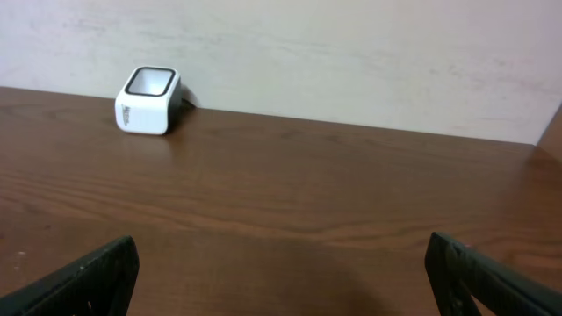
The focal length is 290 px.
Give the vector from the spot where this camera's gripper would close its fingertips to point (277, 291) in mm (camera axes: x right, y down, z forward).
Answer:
(-1, 88, 163)

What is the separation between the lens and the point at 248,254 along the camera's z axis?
290 mm

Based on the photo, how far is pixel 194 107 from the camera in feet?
1.963

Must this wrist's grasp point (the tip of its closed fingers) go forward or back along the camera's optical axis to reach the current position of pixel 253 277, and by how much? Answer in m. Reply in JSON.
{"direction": "forward", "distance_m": 0.172}

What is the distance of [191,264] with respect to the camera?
274mm

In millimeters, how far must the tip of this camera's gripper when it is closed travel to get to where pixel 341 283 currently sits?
204

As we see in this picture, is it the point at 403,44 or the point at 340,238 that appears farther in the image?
the point at 403,44

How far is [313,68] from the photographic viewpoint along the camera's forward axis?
1.801 ft

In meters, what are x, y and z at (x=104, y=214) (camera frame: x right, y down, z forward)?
(-0.196, 0.065, 0.320)

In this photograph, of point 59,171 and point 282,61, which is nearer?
point 59,171

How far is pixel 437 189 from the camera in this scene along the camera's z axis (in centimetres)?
41.7

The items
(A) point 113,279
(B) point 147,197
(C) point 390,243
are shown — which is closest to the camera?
(A) point 113,279

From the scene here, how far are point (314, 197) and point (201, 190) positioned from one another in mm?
149

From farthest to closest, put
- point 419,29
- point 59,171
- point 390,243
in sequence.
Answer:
point 419,29 → point 59,171 → point 390,243

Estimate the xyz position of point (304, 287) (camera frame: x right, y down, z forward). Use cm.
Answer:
(2.4, 12.1, 26.3)

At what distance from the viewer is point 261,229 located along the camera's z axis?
32.1 centimetres

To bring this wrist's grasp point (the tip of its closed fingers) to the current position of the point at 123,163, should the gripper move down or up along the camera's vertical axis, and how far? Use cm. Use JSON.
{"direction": "up", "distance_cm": 2.5}

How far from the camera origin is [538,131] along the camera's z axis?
0.576m

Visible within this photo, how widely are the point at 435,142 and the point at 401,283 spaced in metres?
0.367

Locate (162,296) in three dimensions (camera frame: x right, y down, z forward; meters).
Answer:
(-0.101, 0.121, 0.245)

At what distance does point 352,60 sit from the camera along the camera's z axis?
0.536 meters

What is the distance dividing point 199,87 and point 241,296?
44.4 centimetres

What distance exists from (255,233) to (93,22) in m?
0.521

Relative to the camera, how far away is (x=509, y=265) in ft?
0.993

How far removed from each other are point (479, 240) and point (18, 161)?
0.606 meters

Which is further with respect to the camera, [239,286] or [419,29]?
[419,29]

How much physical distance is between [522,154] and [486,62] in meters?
0.189
